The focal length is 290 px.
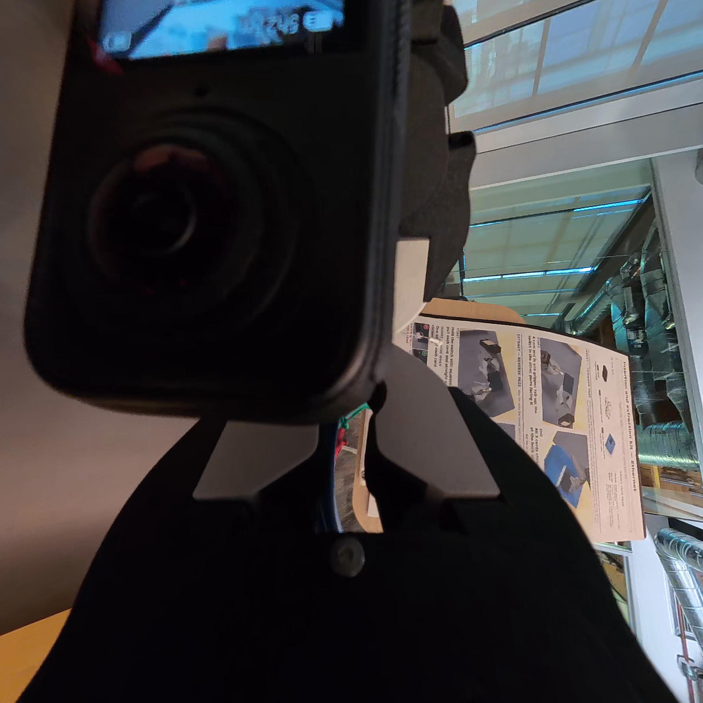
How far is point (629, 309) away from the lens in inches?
135.56

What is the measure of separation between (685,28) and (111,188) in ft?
12.45

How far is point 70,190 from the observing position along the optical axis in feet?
0.12

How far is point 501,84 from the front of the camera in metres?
2.48

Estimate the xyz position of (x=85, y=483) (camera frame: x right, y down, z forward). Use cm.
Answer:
(-20.0, 9.9, 22.2)

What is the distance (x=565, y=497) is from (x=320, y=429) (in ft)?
1.52

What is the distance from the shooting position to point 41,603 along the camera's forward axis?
0.652 ft

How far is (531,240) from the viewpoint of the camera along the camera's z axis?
4.34 m

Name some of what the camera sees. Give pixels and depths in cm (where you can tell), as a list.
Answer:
- wooden board [551,418]: 41.6 cm
- blue cord [330,475]

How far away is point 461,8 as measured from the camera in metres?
2.06

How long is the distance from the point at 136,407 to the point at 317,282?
30mm

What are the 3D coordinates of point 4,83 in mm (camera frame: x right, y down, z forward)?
(-213, -165, 181)

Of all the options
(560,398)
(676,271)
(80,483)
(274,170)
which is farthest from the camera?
(676,271)

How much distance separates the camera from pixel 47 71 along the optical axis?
0.20 metres

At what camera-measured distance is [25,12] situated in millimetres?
189

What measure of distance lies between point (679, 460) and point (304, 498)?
4.38 metres

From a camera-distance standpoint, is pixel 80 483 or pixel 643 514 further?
pixel 643 514
